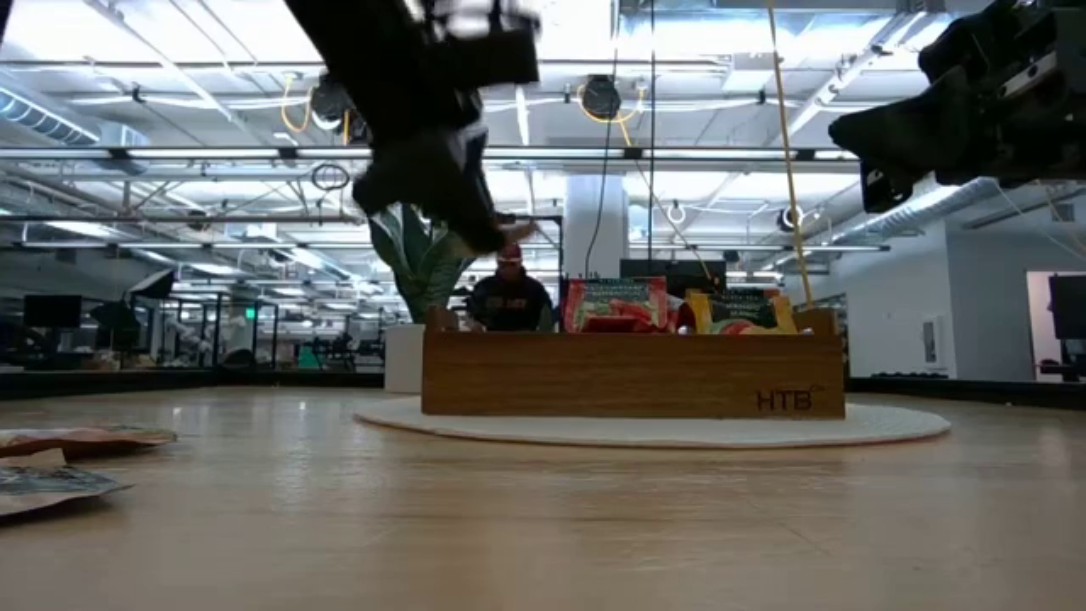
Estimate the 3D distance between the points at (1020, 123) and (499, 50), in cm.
29.3
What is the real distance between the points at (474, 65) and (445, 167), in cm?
8.0
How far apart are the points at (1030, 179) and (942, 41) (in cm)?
11.4
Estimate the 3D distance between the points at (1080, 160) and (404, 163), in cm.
42.7
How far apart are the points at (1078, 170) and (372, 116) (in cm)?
45.5
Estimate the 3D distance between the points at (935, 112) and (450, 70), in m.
0.316
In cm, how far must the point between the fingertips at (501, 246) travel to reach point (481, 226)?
2.6
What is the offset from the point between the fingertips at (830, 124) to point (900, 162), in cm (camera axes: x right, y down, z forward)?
4.8, 2.5, 0.1
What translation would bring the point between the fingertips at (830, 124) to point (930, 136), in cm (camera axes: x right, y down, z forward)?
5.2, 1.5, -2.4
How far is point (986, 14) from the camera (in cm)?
37.0
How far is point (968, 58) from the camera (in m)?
0.381
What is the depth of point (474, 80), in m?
0.305
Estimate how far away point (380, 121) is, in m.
0.314
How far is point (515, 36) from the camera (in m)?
0.296
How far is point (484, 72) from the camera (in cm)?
30.3
